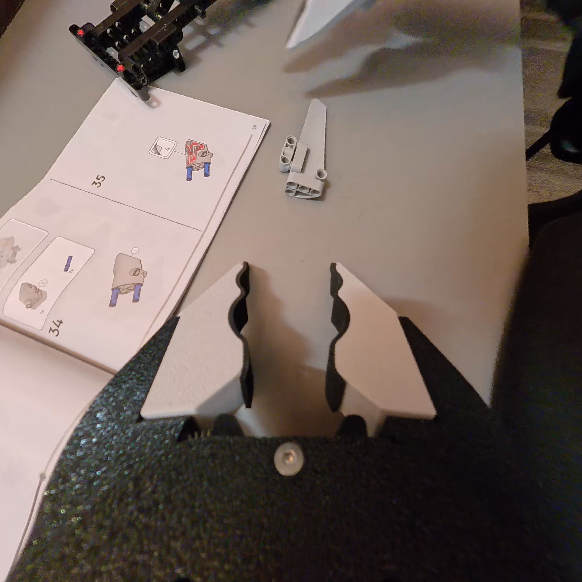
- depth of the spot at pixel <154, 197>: 16.5 cm
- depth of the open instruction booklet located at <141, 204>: 16.4 cm
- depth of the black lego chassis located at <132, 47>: 17.3 cm
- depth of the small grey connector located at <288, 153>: 16.8 cm
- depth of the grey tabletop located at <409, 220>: 16.2 cm
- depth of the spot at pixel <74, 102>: 18.7 cm
